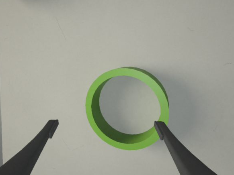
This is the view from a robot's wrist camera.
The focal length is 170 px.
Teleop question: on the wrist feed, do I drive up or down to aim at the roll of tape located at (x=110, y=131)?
Down, in the camera frame.
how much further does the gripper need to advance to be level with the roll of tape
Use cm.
6 cm along the approach axis.
